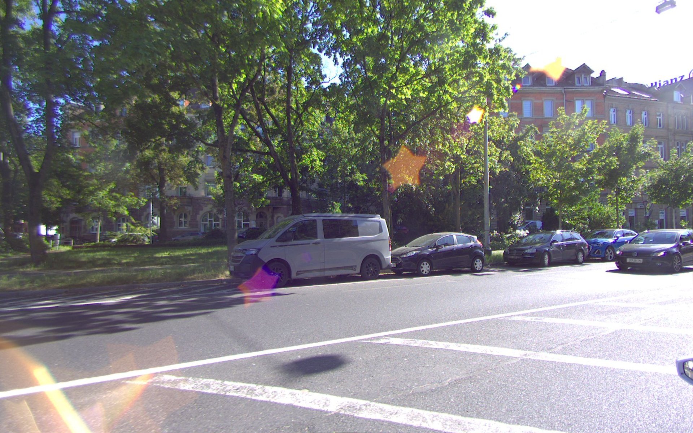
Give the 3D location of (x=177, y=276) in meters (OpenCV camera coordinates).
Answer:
(-5.13, 1.64, 10.63)

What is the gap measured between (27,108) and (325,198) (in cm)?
2793

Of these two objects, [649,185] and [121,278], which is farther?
[649,185]

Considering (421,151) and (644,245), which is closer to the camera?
(644,245)

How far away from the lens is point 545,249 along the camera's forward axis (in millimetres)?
15088

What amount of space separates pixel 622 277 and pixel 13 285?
54.3ft

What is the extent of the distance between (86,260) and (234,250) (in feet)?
24.6

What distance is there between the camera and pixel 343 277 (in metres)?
11.2

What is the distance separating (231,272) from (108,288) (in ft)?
10.9

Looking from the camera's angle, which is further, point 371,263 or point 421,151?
point 421,151

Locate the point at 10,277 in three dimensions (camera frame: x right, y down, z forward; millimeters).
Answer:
(-9113, 1507, 9562)

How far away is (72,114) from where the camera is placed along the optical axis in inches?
534

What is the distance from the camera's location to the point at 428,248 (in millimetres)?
12436

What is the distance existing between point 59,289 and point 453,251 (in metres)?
11.8

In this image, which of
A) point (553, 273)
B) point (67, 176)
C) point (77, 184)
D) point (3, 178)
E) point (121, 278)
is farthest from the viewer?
point (67, 176)

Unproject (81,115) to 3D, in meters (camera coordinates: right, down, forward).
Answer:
(-12.56, -4.68, 16.67)

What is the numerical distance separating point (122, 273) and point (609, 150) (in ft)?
86.0

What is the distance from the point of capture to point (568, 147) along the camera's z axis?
19254 mm

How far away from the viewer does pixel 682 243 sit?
12.7 metres

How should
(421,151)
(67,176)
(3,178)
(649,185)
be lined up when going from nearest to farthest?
1. (421,151)
2. (3,178)
3. (649,185)
4. (67,176)

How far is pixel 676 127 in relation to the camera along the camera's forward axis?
42.8m

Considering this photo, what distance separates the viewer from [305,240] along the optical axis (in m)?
10.0

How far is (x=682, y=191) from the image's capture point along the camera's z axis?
83.1ft
